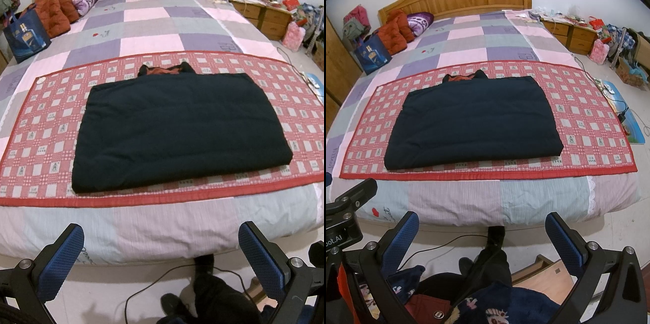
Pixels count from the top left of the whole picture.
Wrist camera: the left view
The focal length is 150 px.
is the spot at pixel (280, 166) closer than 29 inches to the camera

Yes.

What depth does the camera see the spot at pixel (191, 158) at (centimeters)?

35.2 centimeters.

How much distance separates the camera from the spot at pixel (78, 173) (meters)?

0.341 meters.

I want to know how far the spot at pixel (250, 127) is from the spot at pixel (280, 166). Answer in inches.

5.5 inches.

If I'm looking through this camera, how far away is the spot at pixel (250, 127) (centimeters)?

37.4 centimeters.

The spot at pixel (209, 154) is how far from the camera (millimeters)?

353 millimeters.

